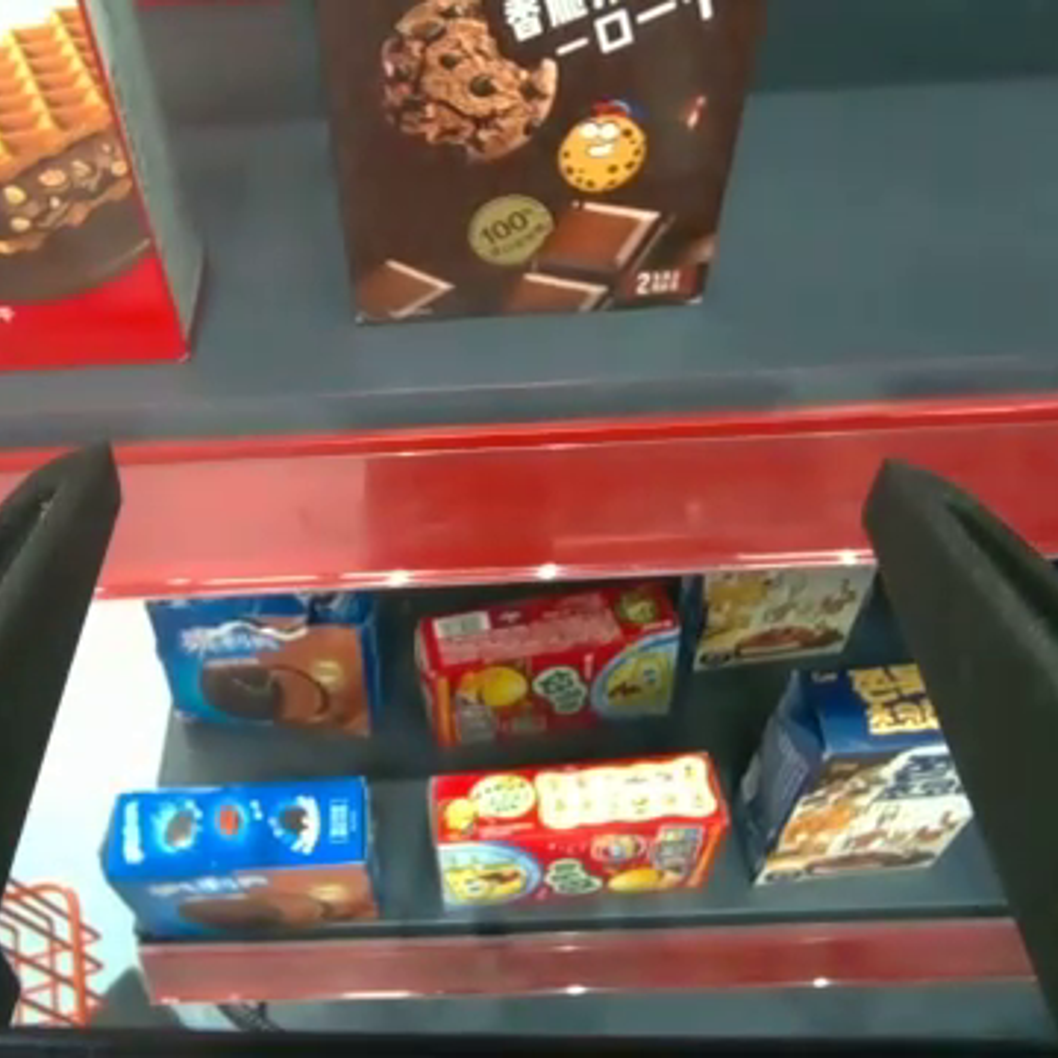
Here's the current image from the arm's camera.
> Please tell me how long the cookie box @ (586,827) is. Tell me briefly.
About 5.9 inches.
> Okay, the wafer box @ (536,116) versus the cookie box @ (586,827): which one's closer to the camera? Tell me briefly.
the wafer box
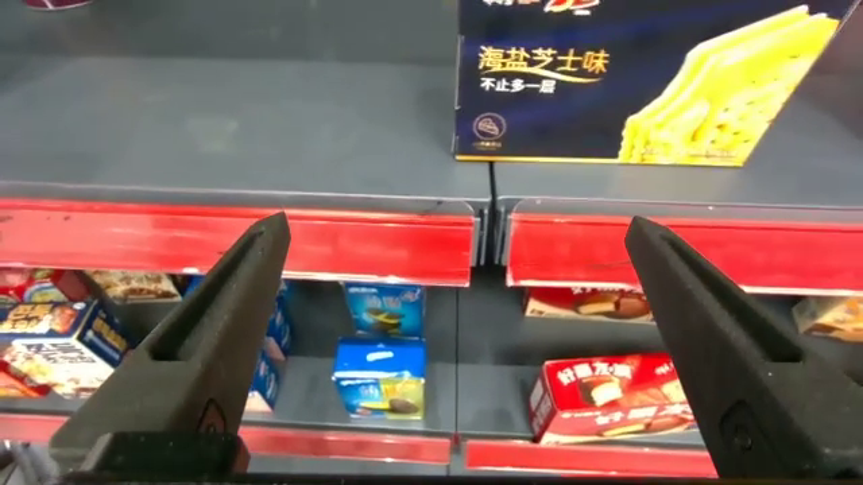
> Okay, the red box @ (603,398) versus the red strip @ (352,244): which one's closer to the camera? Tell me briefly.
the red strip
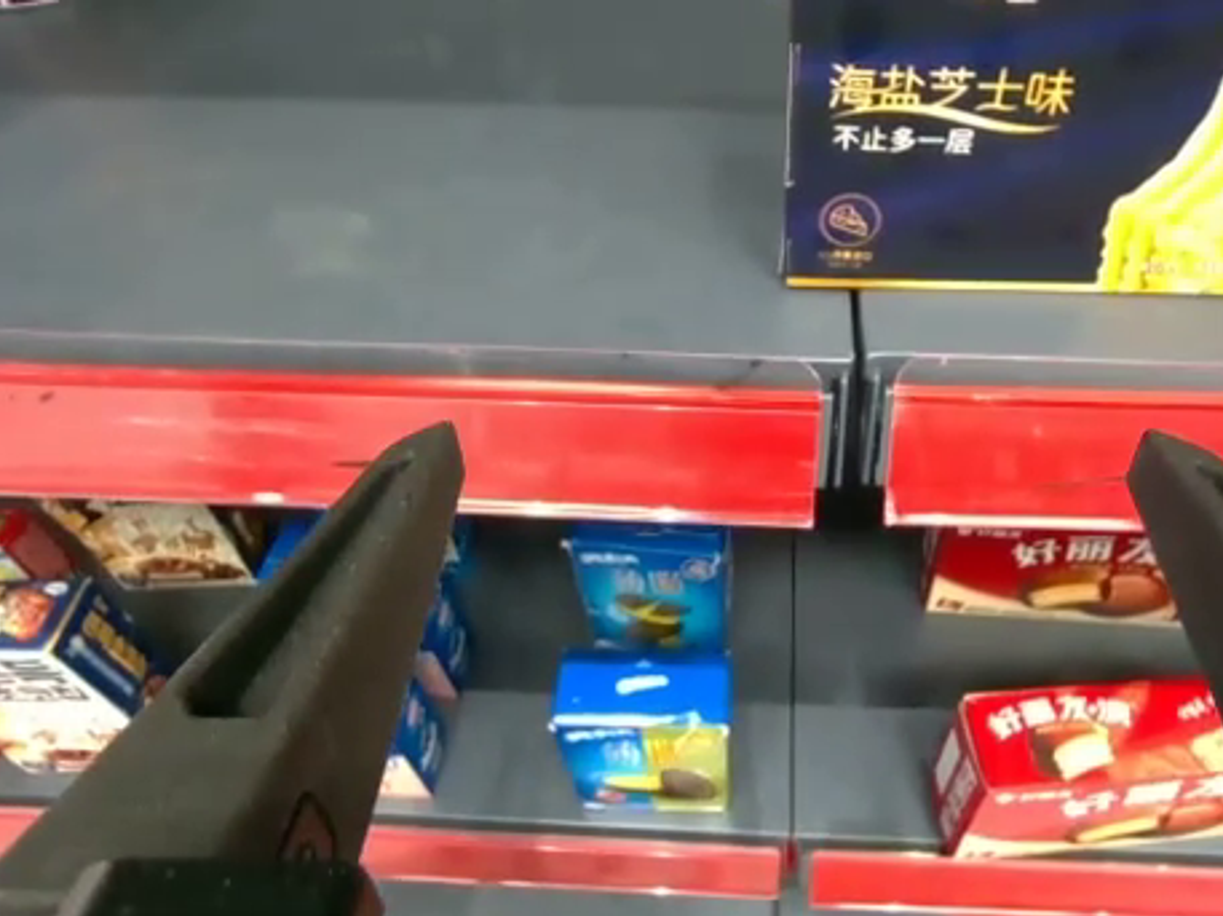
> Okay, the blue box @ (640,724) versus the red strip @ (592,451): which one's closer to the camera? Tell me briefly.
the red strip
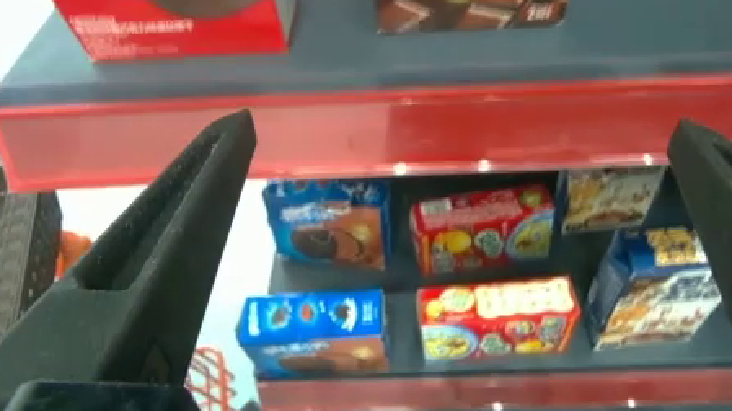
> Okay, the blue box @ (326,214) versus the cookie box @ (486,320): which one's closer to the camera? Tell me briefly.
the cookie box
